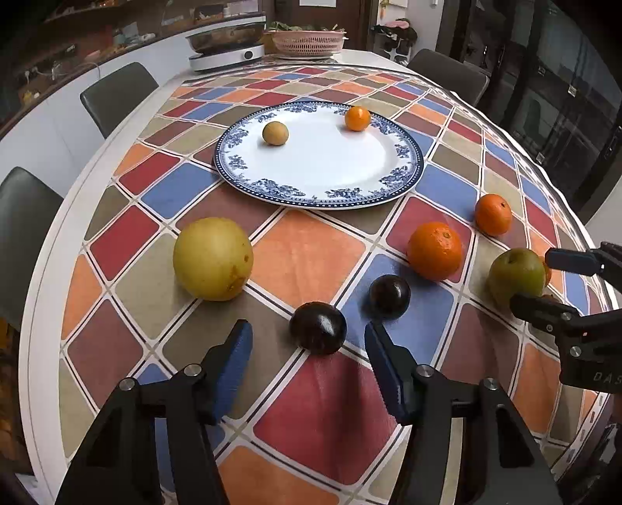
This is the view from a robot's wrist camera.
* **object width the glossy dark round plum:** 1.2 inches
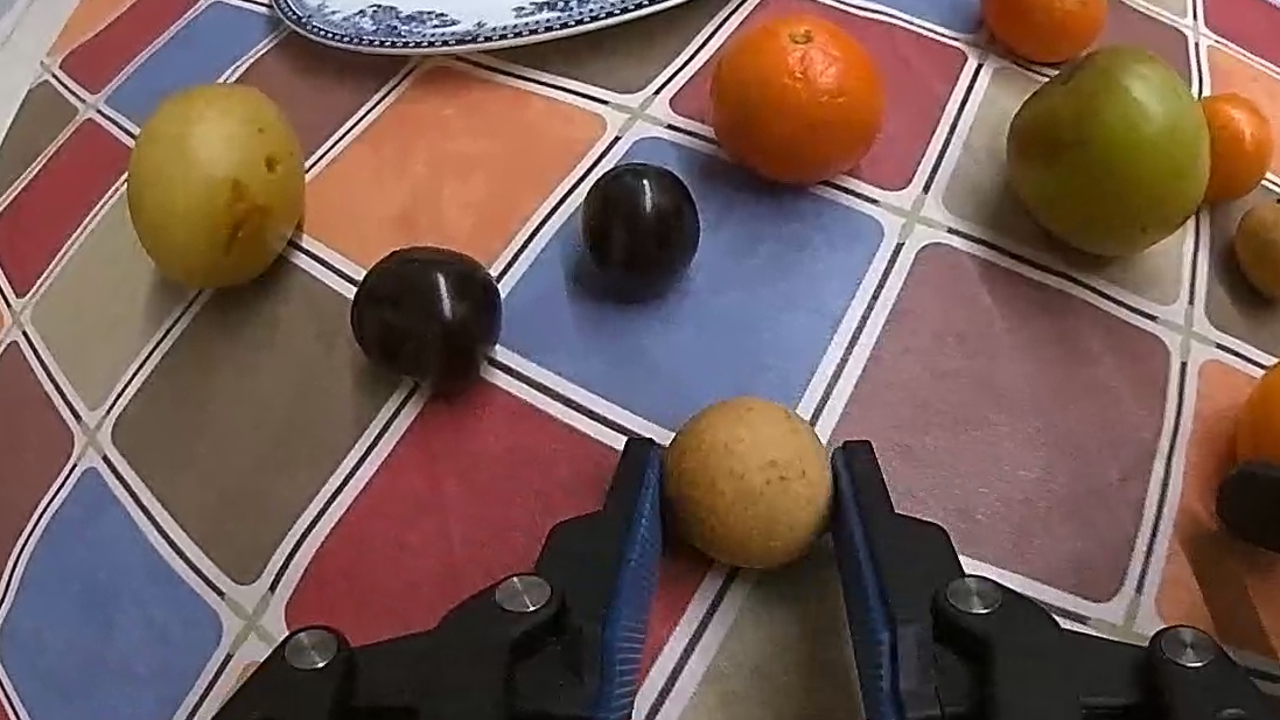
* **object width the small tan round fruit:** 1.0 inches
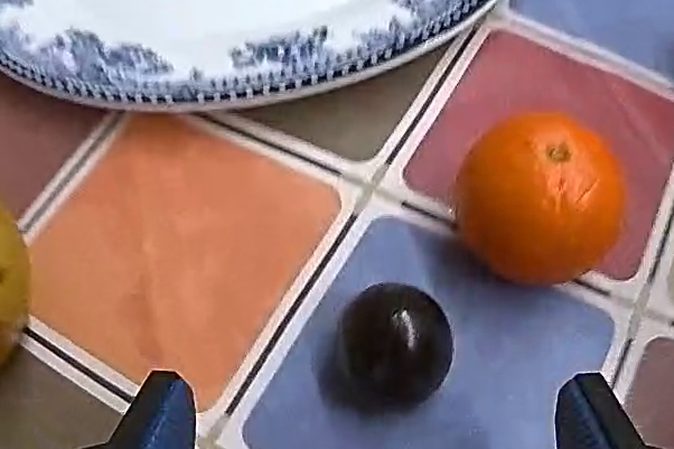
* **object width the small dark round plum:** 1.0 inches
